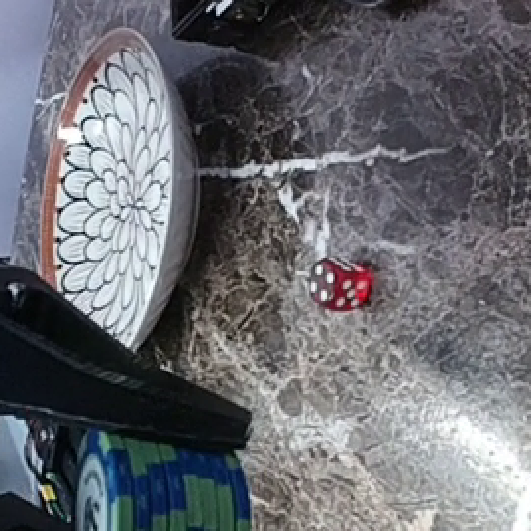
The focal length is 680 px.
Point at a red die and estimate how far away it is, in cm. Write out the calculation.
Position in the image: (339, 284)
Edge pixels: (312, 279), (369, 294)
Apparent size = sqrt((369 - 312)^2 + (294 - 279)^2) = 59 px
Physical size: about 2.2 cm
Distance = focal length * physical size / apparent size = 680 * 2.2 / 59 = 25.4 cm
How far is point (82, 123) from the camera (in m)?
0.45
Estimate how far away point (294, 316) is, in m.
0.28
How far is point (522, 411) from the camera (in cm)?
17.6
